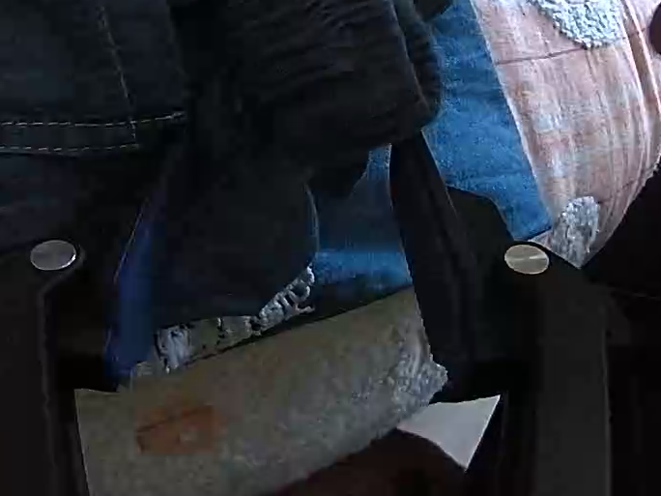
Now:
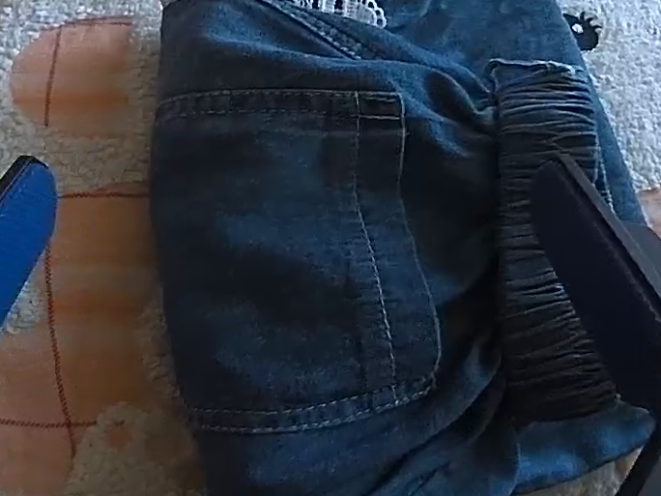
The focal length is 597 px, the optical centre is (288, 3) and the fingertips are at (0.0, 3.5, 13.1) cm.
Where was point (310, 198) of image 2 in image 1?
out of view
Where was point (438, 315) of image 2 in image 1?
[172, 19]
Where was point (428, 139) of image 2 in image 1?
out of view
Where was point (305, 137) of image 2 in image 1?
out of view
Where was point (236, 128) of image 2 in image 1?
out of view
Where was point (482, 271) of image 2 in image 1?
out of view
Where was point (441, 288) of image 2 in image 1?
out of view
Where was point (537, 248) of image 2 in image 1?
out of view
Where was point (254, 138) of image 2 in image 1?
out of view
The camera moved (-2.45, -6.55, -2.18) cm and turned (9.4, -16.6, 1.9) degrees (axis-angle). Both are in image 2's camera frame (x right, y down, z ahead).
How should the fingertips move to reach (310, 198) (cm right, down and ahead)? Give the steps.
In image 1: out of view, so can't triangulate
Depth ≈ 15.8 cm
Right of the camera = (x − centre x) × depth / focal length = (310 − 288) × 15.8 / 597 = 0.6 cm
Down from the camera = (y − centre y) × depth / focal length = (198 − 3) × 15.8 / 597 = 5.2 cm
From the fingertips = (right, down, depth) − fingertips = (0.6, 5.2, 15.8) − (0.0, 3.5, 13.1) = (0.6, 1.7, 2.7) cm
Between the fingers? no
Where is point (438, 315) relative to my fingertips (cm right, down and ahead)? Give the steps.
In image 1: (172, 19)
Lens distortion: too large to triangulate
Depth ≈ 14.1 cm
Right of the camera ≈ 4.0 cm
Down from the camera ≈ 8.4 cm
From the fingertips = (right, down, depth) − fingertips = (4.0, 8.4, 14.1) − (0.0, 3.5, 13.1) = (4.0, 4.9, 1.0) cm
Between the fingers? no
